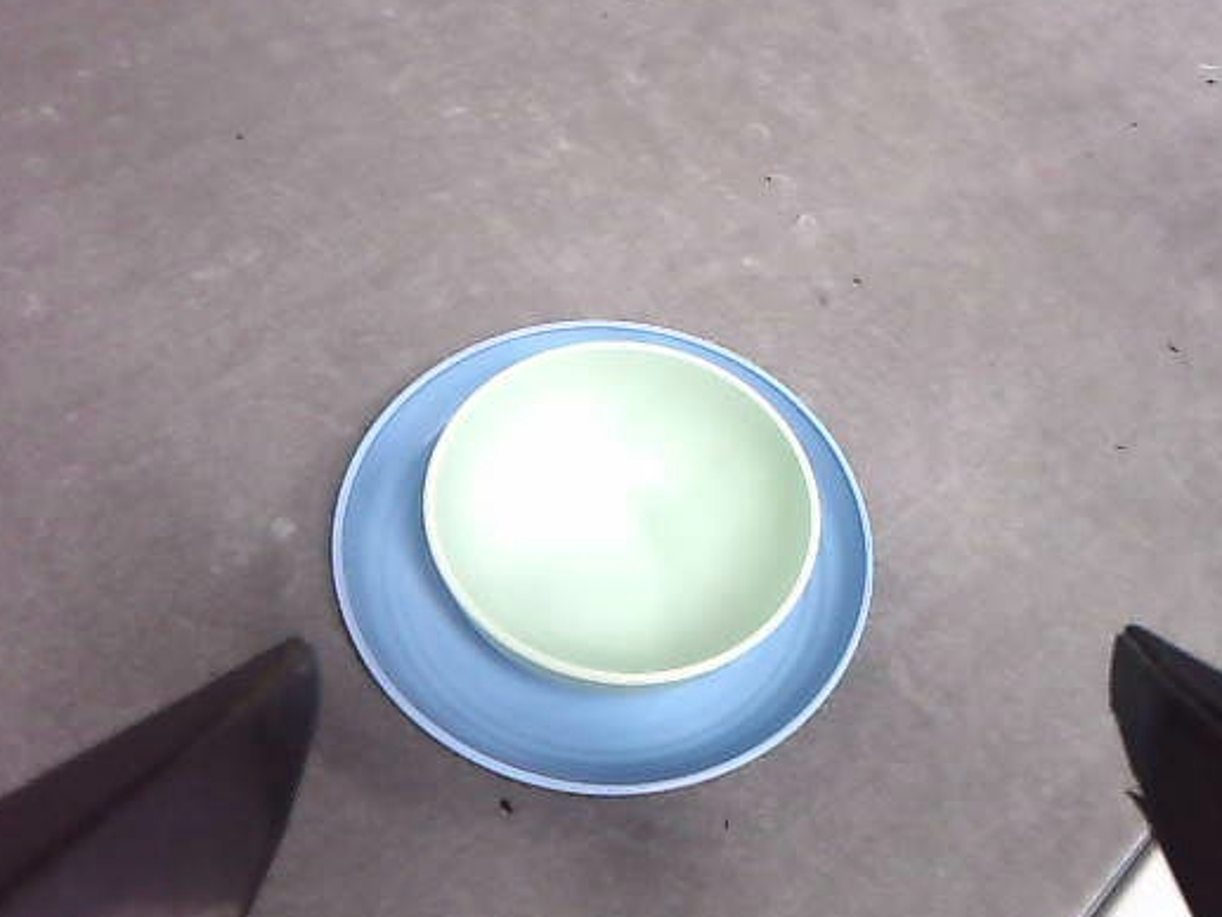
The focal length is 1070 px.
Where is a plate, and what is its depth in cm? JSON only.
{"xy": [826, 603], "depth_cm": 41.4}
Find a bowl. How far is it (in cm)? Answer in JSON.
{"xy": [622, 511], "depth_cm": 43.3}
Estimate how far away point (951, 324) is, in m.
0.532
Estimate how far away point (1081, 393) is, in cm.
51.8
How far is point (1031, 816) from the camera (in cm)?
38.9
